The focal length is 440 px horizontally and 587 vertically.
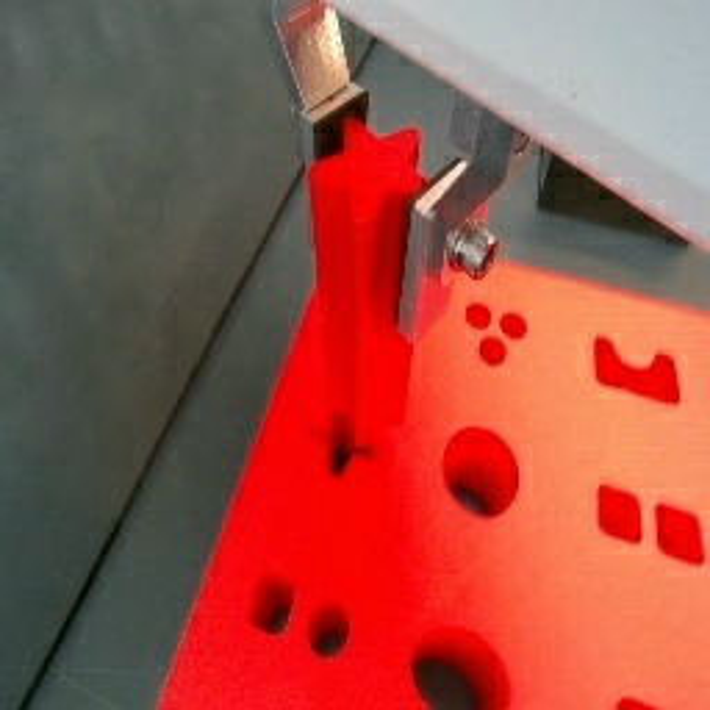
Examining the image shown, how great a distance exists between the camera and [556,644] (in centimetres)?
17.1

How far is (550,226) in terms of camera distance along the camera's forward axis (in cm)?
36.4

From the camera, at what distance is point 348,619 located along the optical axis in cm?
17.8

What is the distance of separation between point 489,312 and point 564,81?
0.196 m

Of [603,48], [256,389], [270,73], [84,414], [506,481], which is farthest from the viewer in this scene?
[270,73]

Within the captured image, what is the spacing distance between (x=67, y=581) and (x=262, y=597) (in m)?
0.115

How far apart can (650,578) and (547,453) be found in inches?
2.14

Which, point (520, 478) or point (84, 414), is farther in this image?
point (84, 414)

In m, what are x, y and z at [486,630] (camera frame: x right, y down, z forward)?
(0.056, 0.083, 0.174)

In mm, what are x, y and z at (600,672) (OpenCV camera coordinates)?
(98, 91, 166)

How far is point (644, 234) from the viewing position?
35.6 cm

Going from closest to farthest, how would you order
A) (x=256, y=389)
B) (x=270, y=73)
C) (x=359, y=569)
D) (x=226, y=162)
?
(x=359, y=569)
(x=256, y=389)
(x=226, y=162)
(x=270, y=73)

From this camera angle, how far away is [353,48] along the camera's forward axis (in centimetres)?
48.2

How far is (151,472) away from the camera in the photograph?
0.868 ft

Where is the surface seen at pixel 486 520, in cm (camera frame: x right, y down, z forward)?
(6.3, 5.5, 19.5)

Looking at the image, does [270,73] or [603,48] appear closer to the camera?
[603,48]

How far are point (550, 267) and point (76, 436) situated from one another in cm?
33.8

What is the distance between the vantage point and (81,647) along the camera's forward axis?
220 millimetres

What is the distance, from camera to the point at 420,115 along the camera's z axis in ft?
1.466

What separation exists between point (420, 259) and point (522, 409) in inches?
5.57

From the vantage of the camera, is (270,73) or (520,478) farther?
(270,73)

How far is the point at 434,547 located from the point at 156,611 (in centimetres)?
14.9

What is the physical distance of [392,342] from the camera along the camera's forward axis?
13.9 centimetres
